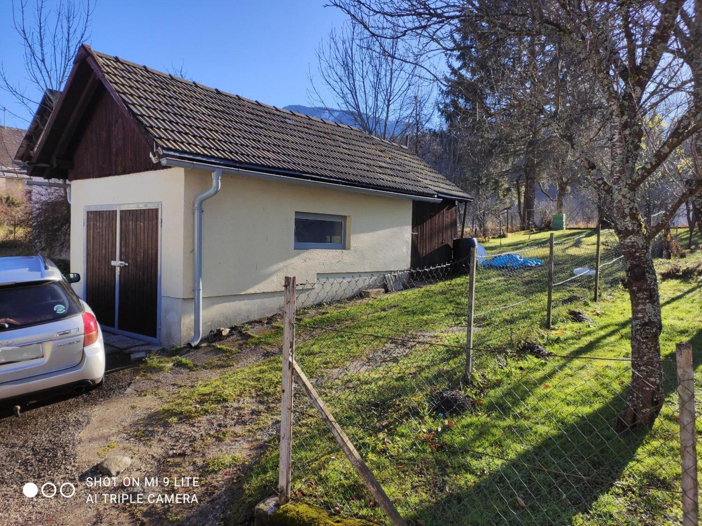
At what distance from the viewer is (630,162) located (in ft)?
12.1

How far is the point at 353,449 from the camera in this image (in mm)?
2666

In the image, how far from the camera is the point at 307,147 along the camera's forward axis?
10109mm

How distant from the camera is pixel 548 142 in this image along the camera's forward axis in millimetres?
9078

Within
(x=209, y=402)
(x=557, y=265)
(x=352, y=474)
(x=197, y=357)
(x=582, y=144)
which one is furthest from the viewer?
(x=557, y=265)

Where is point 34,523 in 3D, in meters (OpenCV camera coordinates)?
(-2.29, 1.89, 3.19)

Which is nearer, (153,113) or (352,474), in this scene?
(352,474)

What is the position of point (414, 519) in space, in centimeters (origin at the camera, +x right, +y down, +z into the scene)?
(41, 168, 288)

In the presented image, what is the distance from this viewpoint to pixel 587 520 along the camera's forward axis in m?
2.85

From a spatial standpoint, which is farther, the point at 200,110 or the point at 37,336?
the point at 200,110

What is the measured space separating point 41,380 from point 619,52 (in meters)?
6.46

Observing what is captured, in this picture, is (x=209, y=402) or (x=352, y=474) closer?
(x=352, y=474)

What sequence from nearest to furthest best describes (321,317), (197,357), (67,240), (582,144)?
1. (582,144)
2. (197,357)
3. (321,317)
4. (67,240)

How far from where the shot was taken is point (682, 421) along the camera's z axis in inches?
80.0

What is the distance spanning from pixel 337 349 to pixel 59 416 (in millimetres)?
3417

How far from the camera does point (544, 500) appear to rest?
3.05 meters

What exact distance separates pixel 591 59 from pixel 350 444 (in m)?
3.89

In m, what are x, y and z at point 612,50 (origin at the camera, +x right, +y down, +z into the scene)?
(2.29, -1.86, 3.85)

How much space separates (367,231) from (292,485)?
7.75 metres

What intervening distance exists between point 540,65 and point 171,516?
19.1ft

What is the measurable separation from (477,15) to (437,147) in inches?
802

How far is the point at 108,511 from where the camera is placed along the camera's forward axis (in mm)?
3316

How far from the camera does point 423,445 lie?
3684mm
